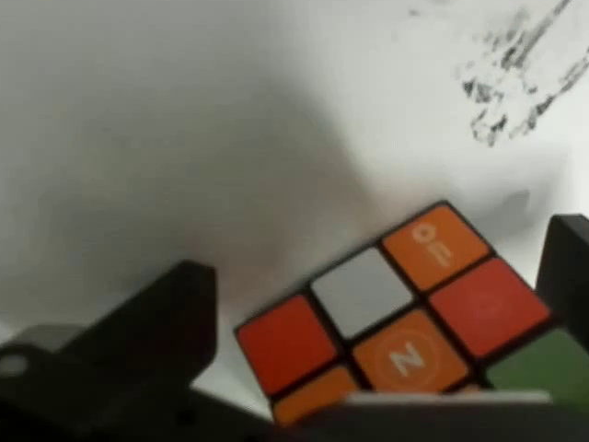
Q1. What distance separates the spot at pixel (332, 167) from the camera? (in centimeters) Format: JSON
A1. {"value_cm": 15.3}

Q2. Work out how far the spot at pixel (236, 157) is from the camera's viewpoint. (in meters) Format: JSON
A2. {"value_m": 0.137}

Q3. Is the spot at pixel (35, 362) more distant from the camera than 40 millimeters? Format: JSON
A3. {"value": true}

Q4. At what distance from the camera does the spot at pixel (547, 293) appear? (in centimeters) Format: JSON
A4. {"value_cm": 16.4}

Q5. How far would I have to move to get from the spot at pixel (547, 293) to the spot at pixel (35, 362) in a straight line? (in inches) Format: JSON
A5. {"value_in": 4.7}

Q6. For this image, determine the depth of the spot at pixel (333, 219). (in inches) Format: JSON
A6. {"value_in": 6.5}

